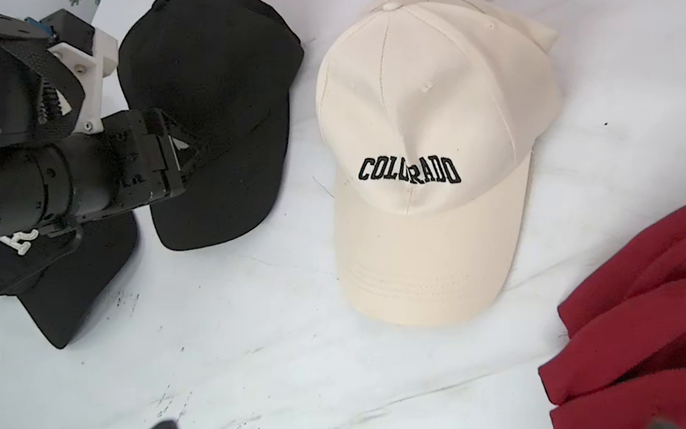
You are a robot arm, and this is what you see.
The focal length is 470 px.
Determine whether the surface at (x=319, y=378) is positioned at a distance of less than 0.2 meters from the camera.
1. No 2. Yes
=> 1. No
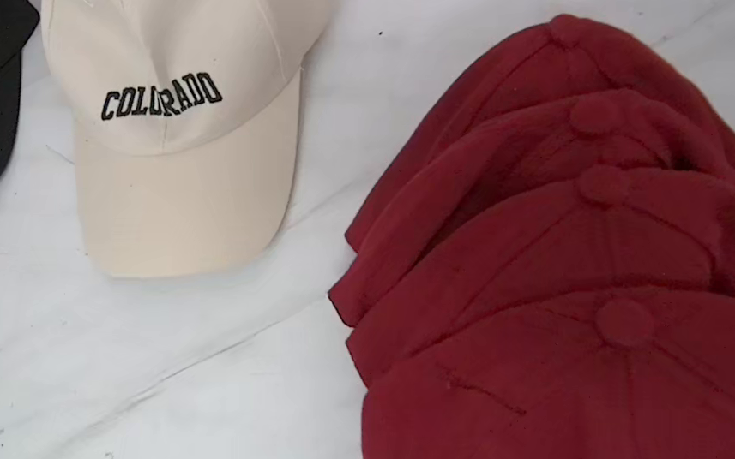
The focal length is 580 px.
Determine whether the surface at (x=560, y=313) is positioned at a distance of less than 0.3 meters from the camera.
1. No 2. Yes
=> 2. Yes
